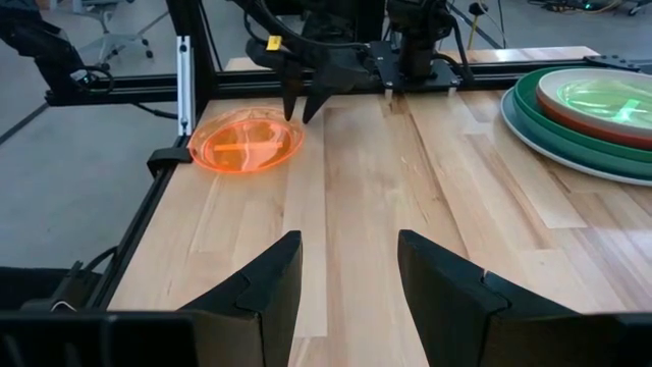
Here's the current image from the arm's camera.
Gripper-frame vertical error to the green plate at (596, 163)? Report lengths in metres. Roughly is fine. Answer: down by 0.05 m
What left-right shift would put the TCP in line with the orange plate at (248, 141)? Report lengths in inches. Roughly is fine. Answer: left by 5 in
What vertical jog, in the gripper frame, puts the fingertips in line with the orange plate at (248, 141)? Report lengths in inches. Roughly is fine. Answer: down by 2 in
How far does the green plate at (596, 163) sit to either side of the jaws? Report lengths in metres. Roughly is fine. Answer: right by 0.30 m
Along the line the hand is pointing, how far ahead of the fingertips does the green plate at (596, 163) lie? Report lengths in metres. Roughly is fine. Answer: roughly 0.26 m
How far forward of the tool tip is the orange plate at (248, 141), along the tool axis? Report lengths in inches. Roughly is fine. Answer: roughly 14 in
